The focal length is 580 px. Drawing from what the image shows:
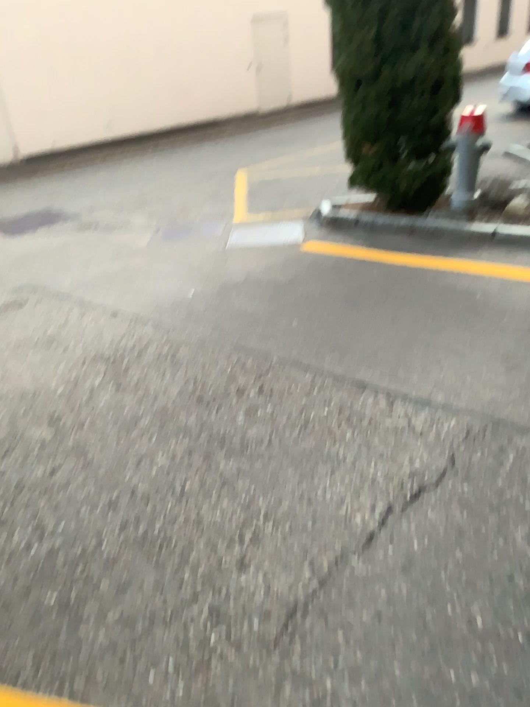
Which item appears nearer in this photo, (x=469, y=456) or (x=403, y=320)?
(x=469, y=456)

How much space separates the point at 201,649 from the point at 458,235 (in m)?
4.04

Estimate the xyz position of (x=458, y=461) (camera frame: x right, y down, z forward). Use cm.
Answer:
(76, 45, 229)

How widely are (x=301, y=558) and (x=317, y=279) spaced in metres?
2.75

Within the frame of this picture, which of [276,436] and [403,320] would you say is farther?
[403,320]

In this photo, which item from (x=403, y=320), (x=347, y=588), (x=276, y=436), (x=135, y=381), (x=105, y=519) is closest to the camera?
(x=347, y=588)

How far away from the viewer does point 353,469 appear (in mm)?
2346

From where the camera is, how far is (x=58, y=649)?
1.77 metres

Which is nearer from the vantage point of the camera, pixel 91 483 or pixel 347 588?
pixel 347 588

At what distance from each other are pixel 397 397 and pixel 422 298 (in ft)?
4.19

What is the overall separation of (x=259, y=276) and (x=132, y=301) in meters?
1.00

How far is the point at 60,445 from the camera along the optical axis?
2768 millimetres

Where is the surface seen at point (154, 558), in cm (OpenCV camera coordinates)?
(-38, 75, 205)

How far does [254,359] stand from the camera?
3.33 metres

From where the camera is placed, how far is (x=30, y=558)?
6.99 feet

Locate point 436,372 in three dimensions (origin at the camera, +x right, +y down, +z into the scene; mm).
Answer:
(869, 136, 2945)

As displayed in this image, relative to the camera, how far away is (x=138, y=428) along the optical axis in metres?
2.81

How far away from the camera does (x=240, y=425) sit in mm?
2727

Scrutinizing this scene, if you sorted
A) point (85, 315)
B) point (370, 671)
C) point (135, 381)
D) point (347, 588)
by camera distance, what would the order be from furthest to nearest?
1. point (85, 315)
2. point (135, 381)
3. point (347, 588)
4. point (370, 671)

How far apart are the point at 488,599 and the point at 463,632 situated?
0.14 meters

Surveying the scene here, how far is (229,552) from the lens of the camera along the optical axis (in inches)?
80.1

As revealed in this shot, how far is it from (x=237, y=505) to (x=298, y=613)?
1.79ft

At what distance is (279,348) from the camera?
343 cm
